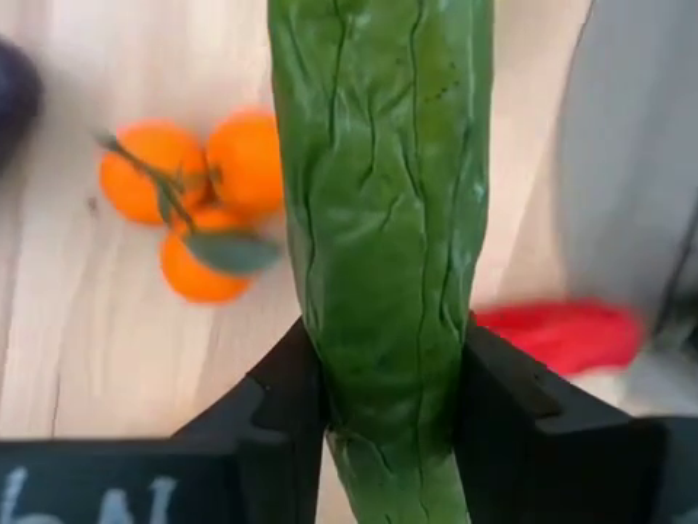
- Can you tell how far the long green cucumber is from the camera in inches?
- ~2.7 in.
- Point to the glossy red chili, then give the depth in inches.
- (x=559, y=332), 9.2 in
